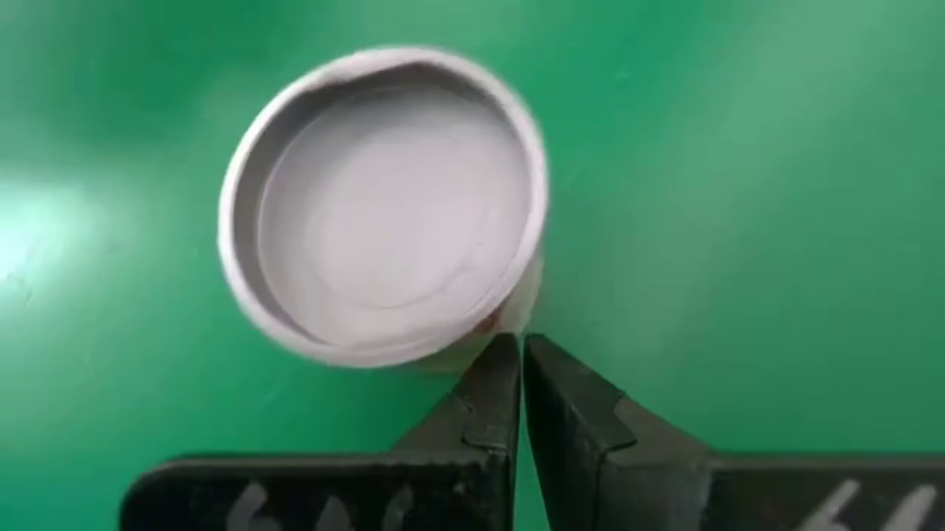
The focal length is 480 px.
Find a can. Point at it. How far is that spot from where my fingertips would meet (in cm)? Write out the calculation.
Where the fingertips would meet: pixel (521, 353), depth ≈ 11.0 cm
Can: pixel (386, 191), depth ≈ 9.9 cm
Forward = object depth − fingertip depth = 9.9 − 11.0 = -1.1 cm
Right of the fingertips ≈ -2.9 cm
Down from the fingertips ≈ -3.6 cm
Distance = √(forward² + right² + down²) = √((-1.1)² + (-2.9)² + (-3.6)²) = 4.8 cm
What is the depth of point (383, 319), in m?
0.093
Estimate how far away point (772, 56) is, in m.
0.149
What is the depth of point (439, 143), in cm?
9.9
